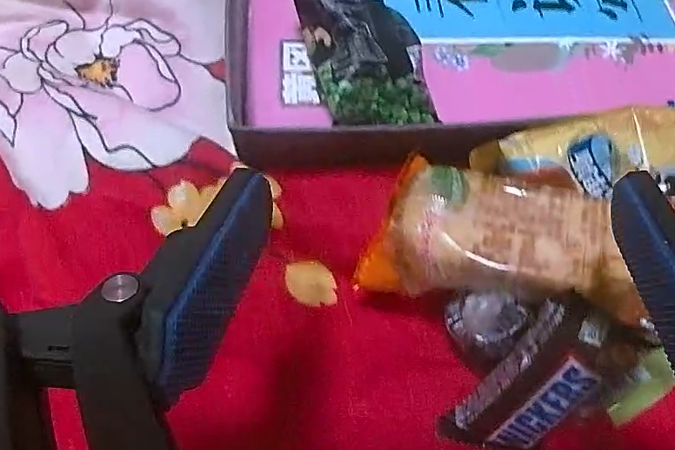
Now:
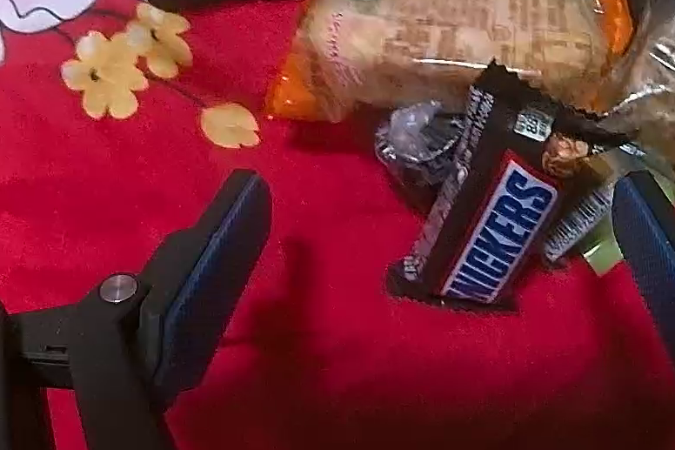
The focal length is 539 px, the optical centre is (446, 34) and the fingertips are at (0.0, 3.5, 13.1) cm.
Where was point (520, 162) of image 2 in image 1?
[577, 358]
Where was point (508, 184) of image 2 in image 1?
[564, 374]
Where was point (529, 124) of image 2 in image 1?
[589, 331]
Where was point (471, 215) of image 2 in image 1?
[527, 390]
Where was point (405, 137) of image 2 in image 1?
[476, 318]
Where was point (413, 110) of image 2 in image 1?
[487, 298]
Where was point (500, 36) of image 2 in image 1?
[572, 249]
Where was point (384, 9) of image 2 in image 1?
[472, 210]
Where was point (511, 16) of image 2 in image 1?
[582, 228]
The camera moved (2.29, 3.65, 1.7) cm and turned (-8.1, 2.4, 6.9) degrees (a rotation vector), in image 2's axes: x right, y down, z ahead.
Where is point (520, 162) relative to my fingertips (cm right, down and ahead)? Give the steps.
Same point in image 1: (577, 358)
Lens distortion: too large to triangulate
Depth by eye ~ 12.0 cm
Right of the camera = (x - centre x) * depth / focal length = (520 - 446) * 12.0 / 539 = 1.6 cm
Down from the camera = (y - centre y) * depth / focal length = (162 - 34) * 12.0 / 539 = 2.8 cm
From the fingertips = (right, down, depth) - fingertips = (1.6, 2.8, 12.0) - (0.0, 3.5, 13.1) = (1.6, -0.7, -1.1) cm
Between the fingers? yes
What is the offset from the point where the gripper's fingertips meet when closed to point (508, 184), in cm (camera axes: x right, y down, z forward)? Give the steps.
Same point in image 1: (564, 374)
Lens distortion: too large to triangulate
Depth by eye ~ 12.2 cm
Right of the camera = (x - centre x) * depth / focal length = (508 - 446) * 12.2 / 539 = 1.4 cm
Down from the camera = (y - centre y) * depth / focal length = (184 - 34) * 12.2 / 539 = 3.4 cm
From the fingertips = (right, down, depth) - fingertips = (1.4, 3.4, 12.2) - (0.0, 3.5, 13.1) = (1.4, -0.1, -0.9) cm
Between the fingers? yes
